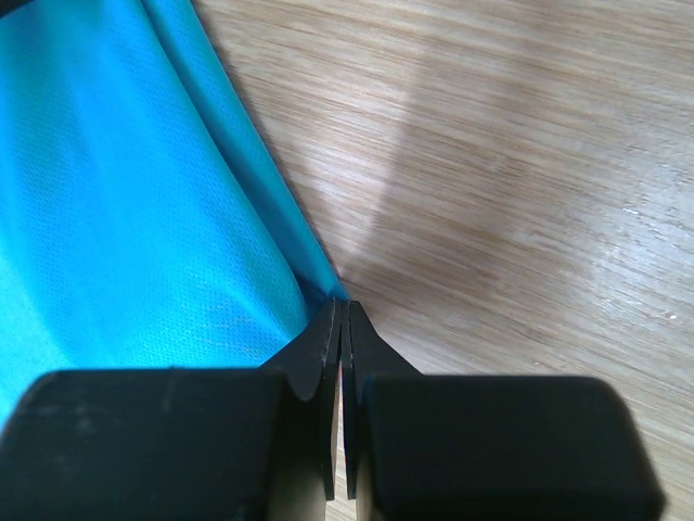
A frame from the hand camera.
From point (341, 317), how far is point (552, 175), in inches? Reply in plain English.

From point (341, 317) to point (552, 175) it is 3 in.

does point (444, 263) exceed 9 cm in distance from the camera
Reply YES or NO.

YES

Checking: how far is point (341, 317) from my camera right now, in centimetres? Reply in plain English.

Point (341, 317) lies at roughly 12 cm from the camera.

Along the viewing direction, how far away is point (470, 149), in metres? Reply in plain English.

The estimated depth of point (470, 149) from the camera is 0.12 m.

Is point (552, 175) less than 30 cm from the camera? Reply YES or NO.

YES

